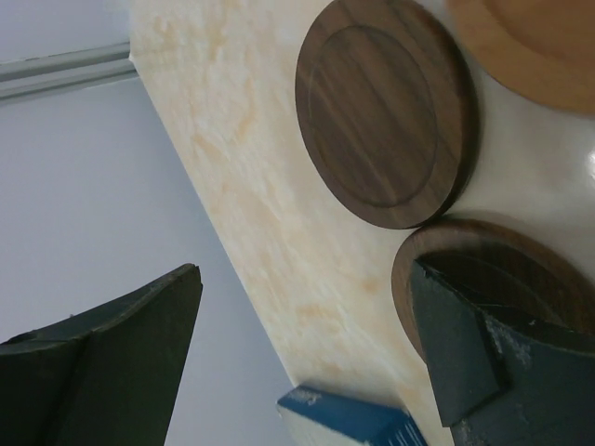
Prompt: I'd like the distance from the camera to the spot at (386,236). Use centimetres. Number only.
Response: 16.8

Prompt: depth of the spot at (403,126)
Use centimetres. Number only.
Response: 12.3

Prompt: The spot at (56,337) nearer to the lens than the spot at (196,181)? Write 1 for yes and 0 for no.
Response: 1

Prompt: Pick the farther one: the spot at (557,24) or the spot at (294,75).
Response: spot at (294,75)

Prompt: depth of the spot at (90,34)
Use centimetres. Number only.
Response: 40.4

Prompt: What is the direct line distance between the spot at (90,34) and the spot at (557,24) in centimetres? Number only.
Response: 46.9

Prompt: Judging from the image, how far is the spot at (403,126) from the spot at (294,75) in centimetres? Number only.
Response: 7.6

Prompt: how far apart the spot at (196,181) and the spot at (56,337)
Use centimetres. Number only.
Response: 33.4

